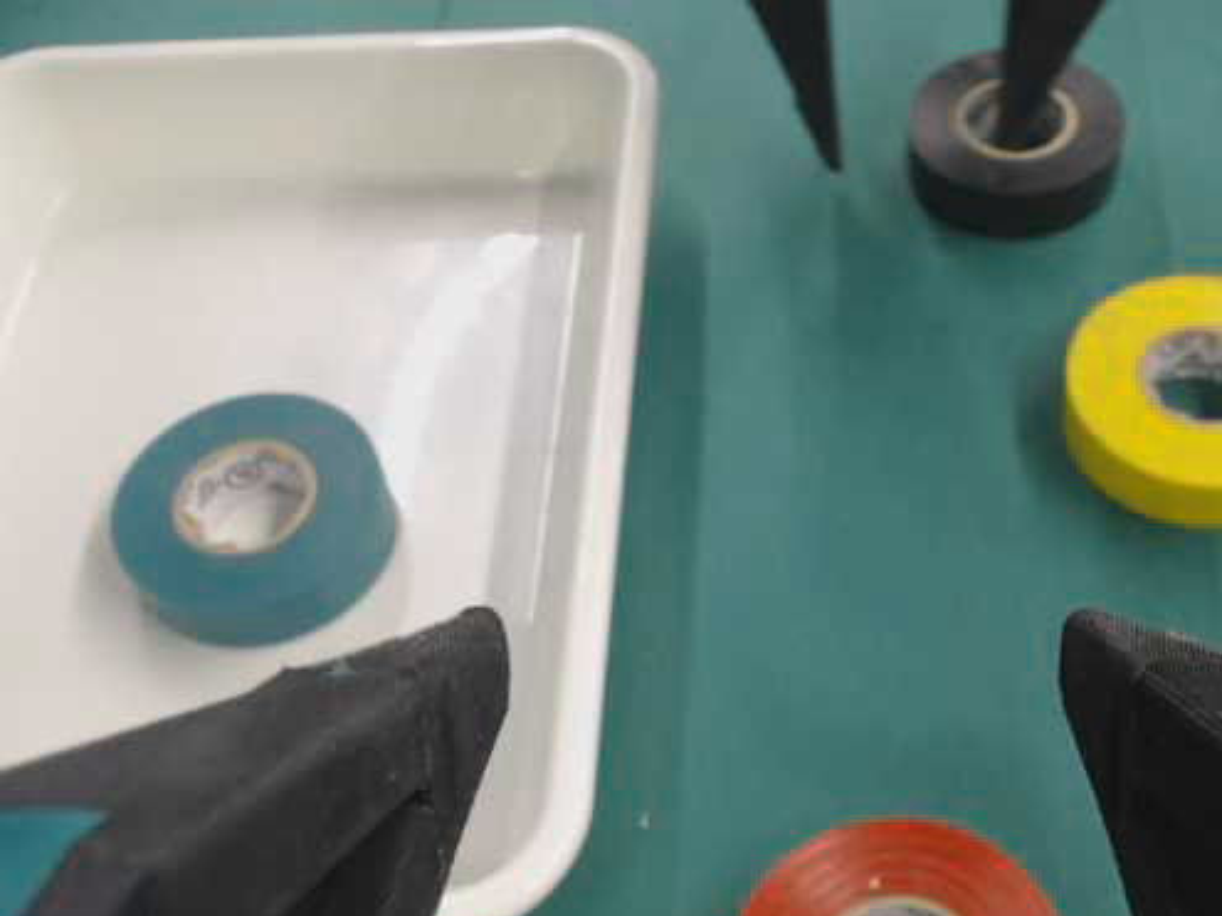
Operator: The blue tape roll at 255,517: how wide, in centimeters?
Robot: I'd say 6.8 cm.
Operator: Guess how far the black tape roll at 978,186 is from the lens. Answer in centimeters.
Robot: Estimated at 46.9 cm.
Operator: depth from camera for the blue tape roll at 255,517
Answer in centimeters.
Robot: Somewhere near 42.9 cm.
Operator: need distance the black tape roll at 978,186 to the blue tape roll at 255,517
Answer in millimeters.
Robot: It's about 230 mm.
